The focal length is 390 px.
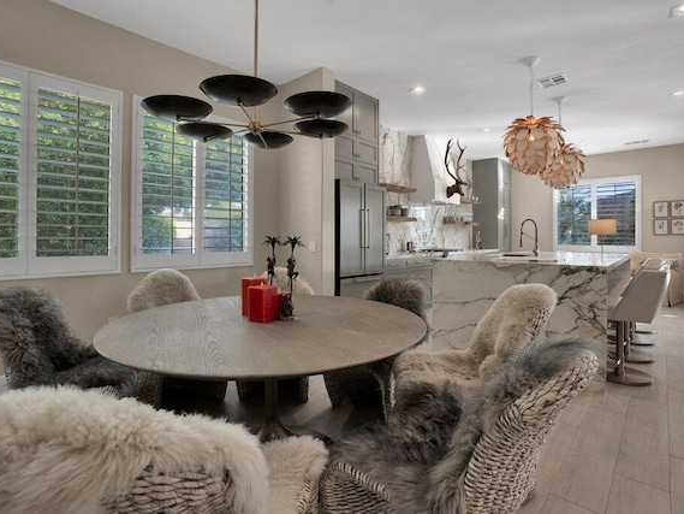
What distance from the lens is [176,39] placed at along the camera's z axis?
3514mm

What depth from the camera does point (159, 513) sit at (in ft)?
1.82

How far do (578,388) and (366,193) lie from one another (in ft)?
13.2

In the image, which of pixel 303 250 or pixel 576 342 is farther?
pixel 303 250

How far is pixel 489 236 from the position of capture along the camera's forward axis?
8.66 metres

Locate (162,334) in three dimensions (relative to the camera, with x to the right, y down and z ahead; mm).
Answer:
(-735, 315, 1579)

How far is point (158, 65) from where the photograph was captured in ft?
11.8

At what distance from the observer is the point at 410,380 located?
1.80m

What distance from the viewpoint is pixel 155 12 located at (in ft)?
10.2

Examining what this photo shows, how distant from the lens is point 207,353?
133 centimetres

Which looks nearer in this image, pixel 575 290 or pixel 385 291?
pixel 385 291

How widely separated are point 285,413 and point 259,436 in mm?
569

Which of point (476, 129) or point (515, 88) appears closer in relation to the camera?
point (515, 88)

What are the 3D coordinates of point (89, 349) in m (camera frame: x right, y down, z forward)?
(-1.40, 0.51, 2.12)

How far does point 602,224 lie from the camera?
20.1 ft

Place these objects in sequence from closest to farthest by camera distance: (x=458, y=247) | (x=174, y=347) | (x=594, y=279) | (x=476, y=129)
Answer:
(x=174, y=347)
(x=594, y=279)
(x=476, y=129)
(x=458, y=247)

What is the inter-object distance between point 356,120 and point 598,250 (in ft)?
21.1

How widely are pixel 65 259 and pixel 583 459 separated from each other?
3.69 metres

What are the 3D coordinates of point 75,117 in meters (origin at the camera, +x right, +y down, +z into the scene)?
(-2.11, -1.10, 3.02)

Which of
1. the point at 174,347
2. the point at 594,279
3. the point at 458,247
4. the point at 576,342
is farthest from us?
the point at 458,247

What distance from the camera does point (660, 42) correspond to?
12.2ft

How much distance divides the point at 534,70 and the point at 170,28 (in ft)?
12.2

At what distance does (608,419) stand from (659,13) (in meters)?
3.20
